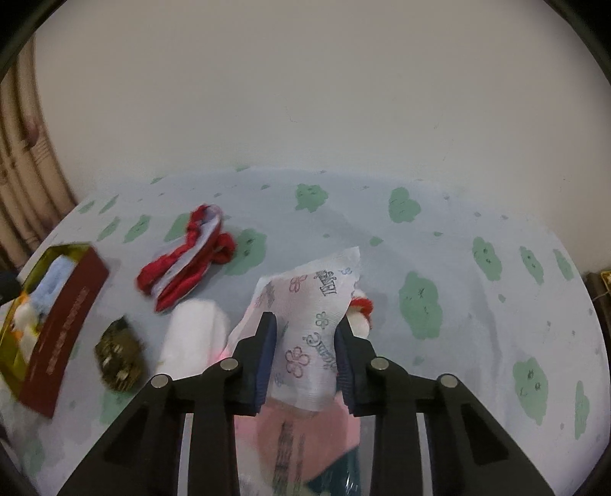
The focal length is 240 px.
what's the real distance pixel 288,223 to pixel 176,368
Report lengths in centimeters. 20.2 centimeters.
Depth of pixel 176,368 from the viewer in centimeters? 12.9 centimeters.
Compare the depth of pixel 332,453 and pixel 128,269. Which is farther? Pixel 128,269.
